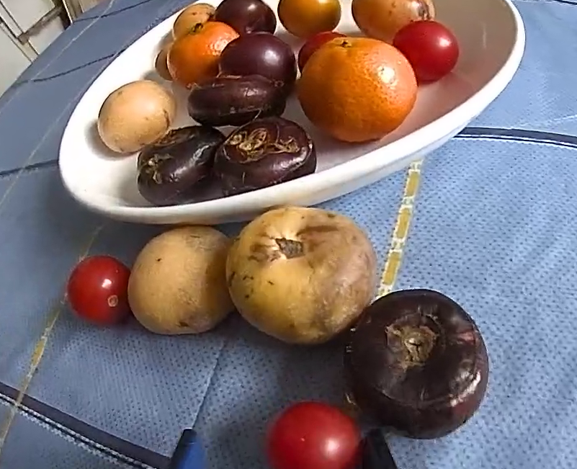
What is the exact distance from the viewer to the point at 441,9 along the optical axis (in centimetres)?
22.9

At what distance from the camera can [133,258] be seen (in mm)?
201

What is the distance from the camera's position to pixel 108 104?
227mm

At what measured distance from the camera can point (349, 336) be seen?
122mm

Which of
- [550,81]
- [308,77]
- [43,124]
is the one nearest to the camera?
[308,77]

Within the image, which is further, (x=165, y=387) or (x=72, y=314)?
(x=72, y=314)

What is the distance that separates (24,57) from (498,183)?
62.80 inches

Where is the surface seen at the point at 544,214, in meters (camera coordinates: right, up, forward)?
(0.095, 0.012, 0.147)

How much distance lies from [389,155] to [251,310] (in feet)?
0.209

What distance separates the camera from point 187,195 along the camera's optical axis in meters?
0.182

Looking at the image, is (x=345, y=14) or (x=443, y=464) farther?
(x=345, y=14)

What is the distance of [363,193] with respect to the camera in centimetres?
18.0

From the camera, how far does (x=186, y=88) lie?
0.816 ft

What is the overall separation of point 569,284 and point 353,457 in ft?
0.304

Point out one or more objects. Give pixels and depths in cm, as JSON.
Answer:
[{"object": "dark purple fruit", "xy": [418, 362], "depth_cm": 11.0}, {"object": "red cherry tomato", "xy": [312, 445], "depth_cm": 10.2}, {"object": "white oval dish", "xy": [498, 47], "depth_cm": 17.1}]

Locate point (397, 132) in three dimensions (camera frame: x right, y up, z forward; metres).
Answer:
(0.044, 0.043, 0.175)

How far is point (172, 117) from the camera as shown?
0.784ft

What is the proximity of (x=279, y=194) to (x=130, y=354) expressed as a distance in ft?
0.301
